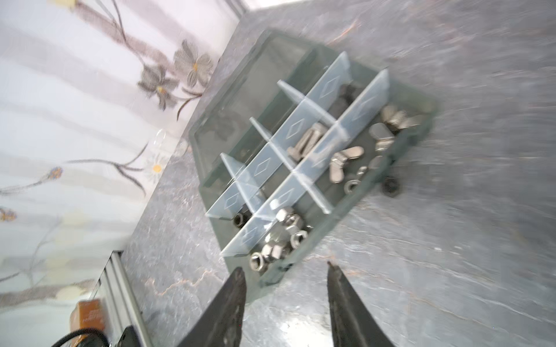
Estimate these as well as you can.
**Question:** What's the camera's distance to the stray black hex nut at (390, 186) (inches)?
**Answer:** 8.7 in.

**Question:** What's the camera's distance to the smoky-grey plastic organizer box at (328, 225) (inches)?
**Answer:** 8.5 in.

**Question:** What's the camera's distance to the grey stone-look table at (451, 270) (inches)?
**Answer:** 7.2 in.

**Question:** What's the camera's distance to the spot at (448, 295) (inches)?
**Answer:** 7.1 in.

**Question:** What's the camera's distance to the spot at (119, 61) (inches)?
**Answer:** 17.0 in.

